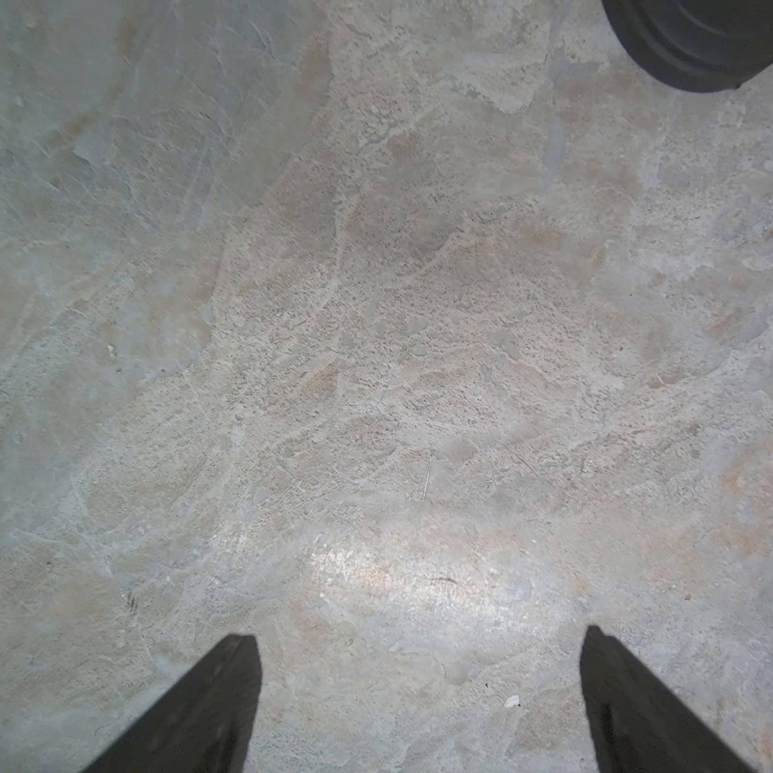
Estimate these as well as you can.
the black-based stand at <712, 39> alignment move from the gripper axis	12.5 centimetres to the right; 13.6 centimetres up.
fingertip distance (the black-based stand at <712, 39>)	25.1 centimetres.
